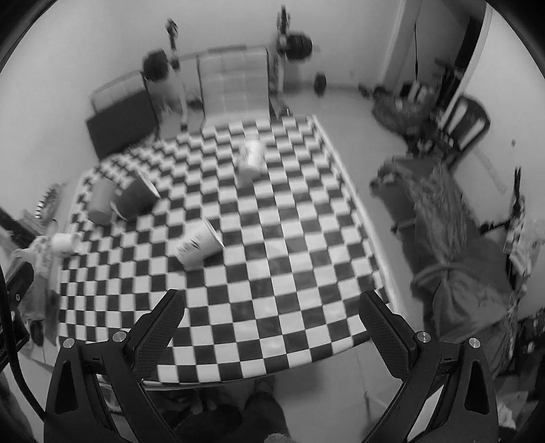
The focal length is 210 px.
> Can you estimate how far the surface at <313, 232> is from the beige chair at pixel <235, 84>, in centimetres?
106.3 cm
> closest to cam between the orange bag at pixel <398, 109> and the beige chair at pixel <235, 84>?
The beige chair
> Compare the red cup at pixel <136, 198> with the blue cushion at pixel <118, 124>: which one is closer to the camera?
The red cup
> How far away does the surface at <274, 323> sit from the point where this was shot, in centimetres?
38.6 cm
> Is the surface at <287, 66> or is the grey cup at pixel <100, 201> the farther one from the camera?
The surface at <287, 66>
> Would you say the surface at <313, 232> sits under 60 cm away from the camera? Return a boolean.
True
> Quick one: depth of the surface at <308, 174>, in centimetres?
55.6 cm
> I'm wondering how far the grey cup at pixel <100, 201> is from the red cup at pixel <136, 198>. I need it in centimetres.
12.8 cm
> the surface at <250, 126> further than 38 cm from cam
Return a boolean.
True
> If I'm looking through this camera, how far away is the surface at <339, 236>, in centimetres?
47.6 cm
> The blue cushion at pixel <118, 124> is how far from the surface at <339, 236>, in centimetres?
139.6 cm
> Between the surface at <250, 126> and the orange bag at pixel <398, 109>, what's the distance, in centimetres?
190.3 cm
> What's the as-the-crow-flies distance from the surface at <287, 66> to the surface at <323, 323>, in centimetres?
257.7 cm
